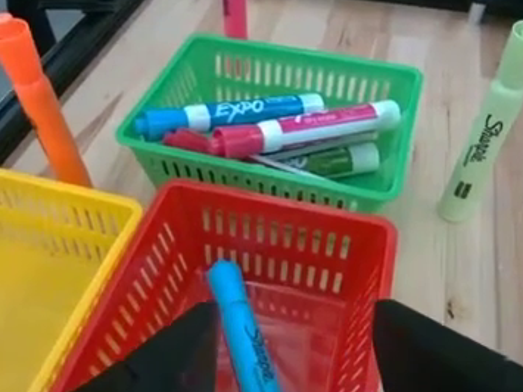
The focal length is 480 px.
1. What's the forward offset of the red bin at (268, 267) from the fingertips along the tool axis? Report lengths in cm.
Approx. 13.7cm.
